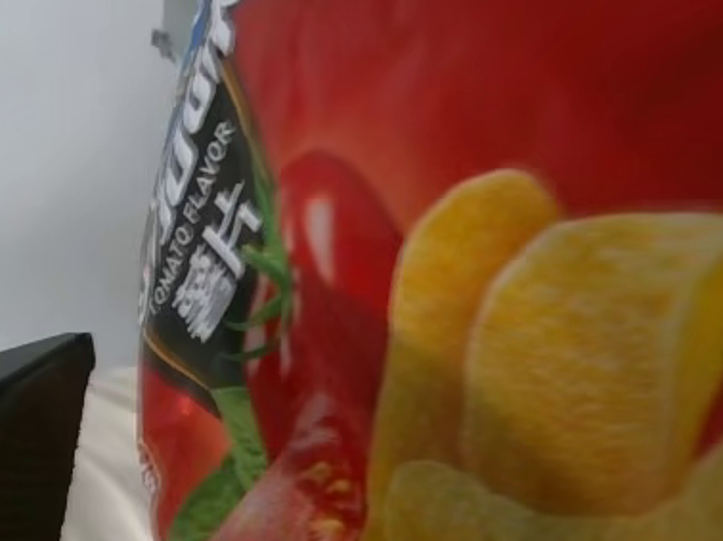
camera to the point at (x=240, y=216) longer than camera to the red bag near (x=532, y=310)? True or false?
True.
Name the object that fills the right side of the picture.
a bag of chips
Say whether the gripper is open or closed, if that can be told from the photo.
It can't be told for certain, because only one dark piece that may be a gripper finger is visible at the left edge.
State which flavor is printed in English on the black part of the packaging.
tomato flavor
